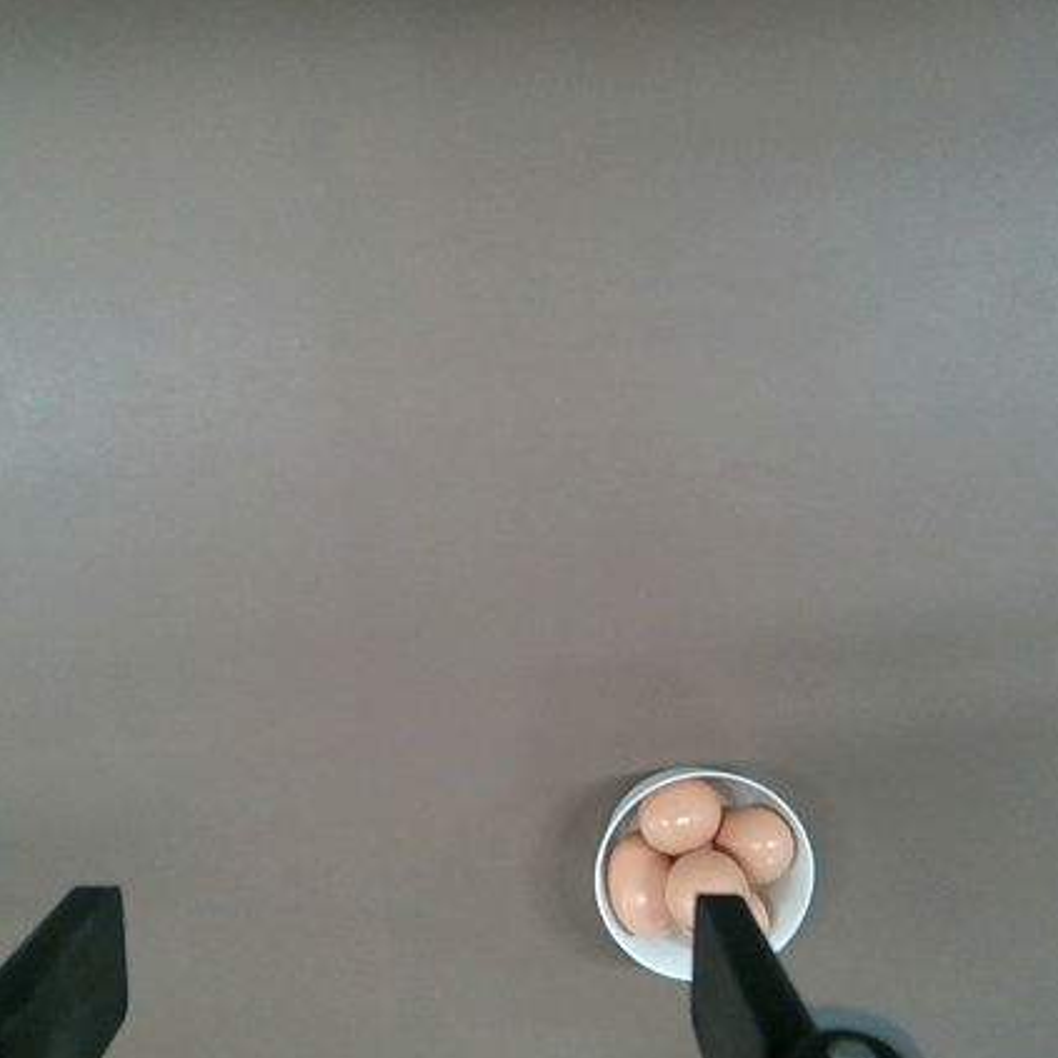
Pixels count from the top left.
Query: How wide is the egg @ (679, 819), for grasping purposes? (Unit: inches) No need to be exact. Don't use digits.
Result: two inches
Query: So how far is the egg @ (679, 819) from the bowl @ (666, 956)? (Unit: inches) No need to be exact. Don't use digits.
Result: three inches
